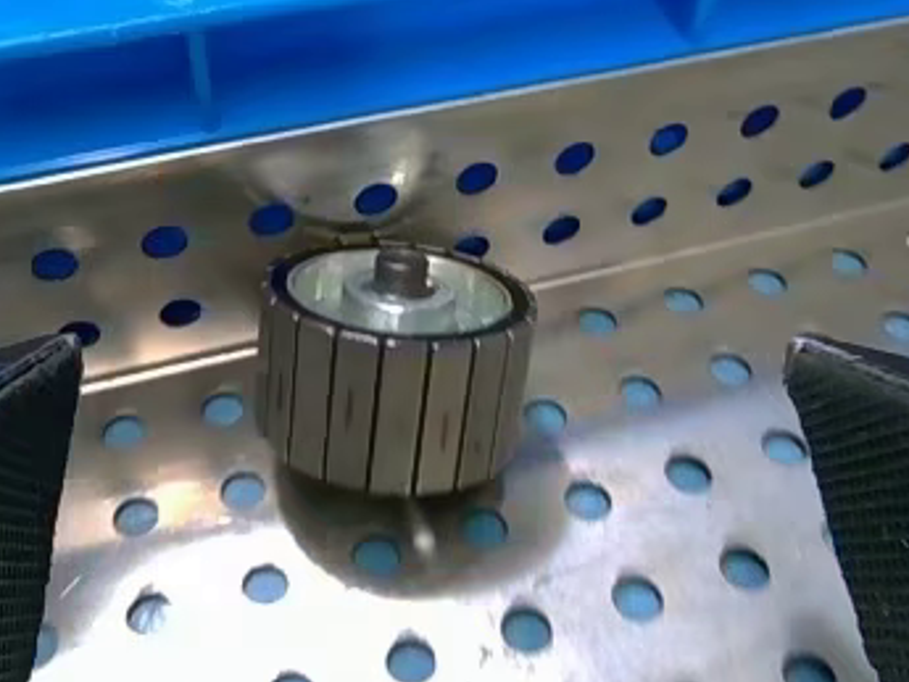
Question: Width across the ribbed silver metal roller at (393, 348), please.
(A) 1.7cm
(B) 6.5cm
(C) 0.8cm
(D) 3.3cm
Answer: D

